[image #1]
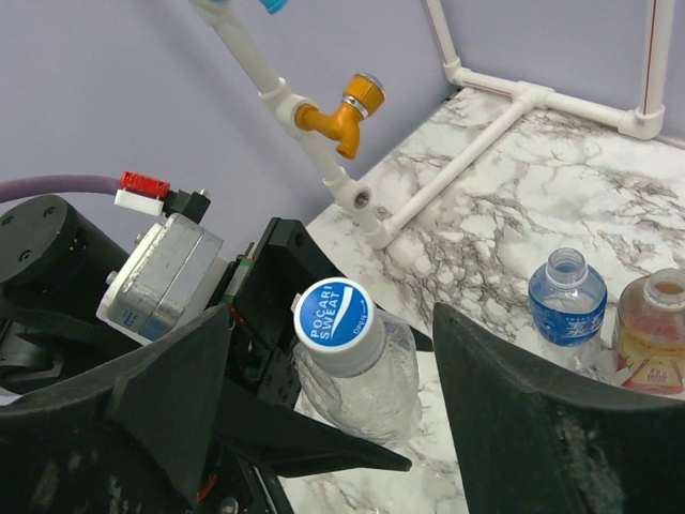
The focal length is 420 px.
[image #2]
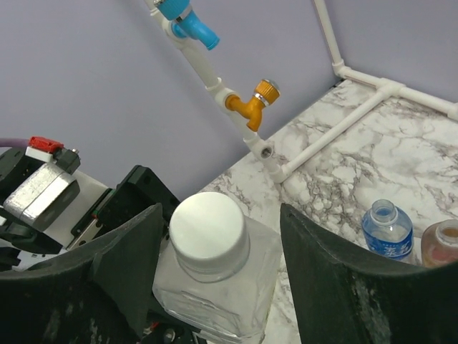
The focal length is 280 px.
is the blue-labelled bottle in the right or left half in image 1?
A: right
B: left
A
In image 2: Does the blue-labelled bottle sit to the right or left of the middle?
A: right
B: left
A
